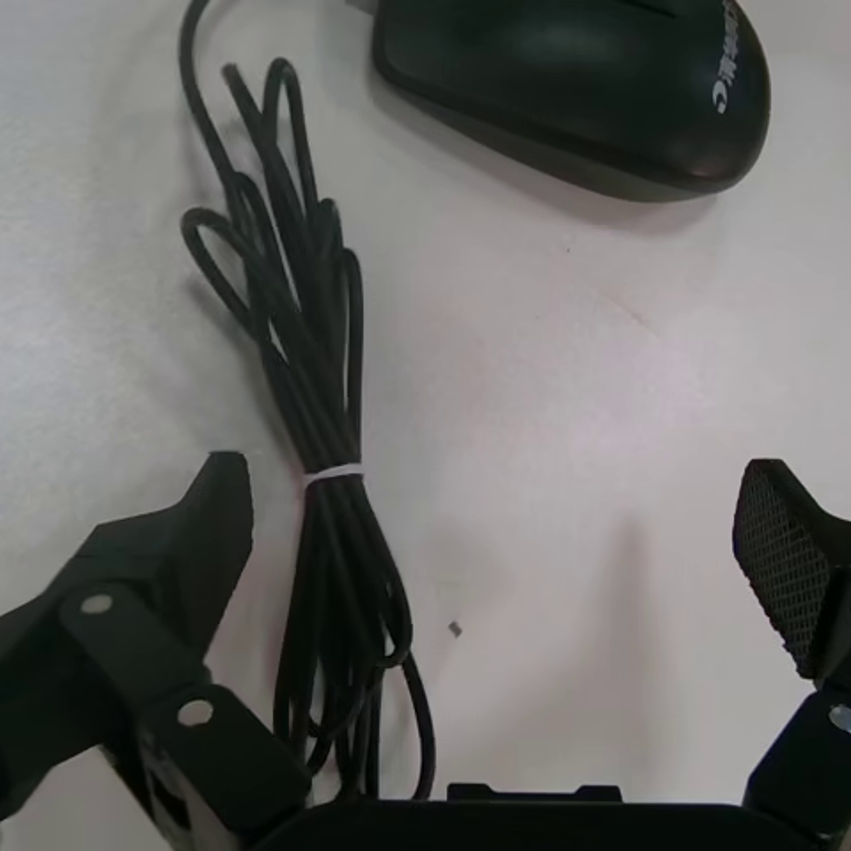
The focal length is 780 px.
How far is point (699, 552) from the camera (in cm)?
22.1
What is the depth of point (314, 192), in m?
0.187
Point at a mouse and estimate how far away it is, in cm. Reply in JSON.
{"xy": [610, 89], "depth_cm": 19.5}
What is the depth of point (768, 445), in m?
0.228
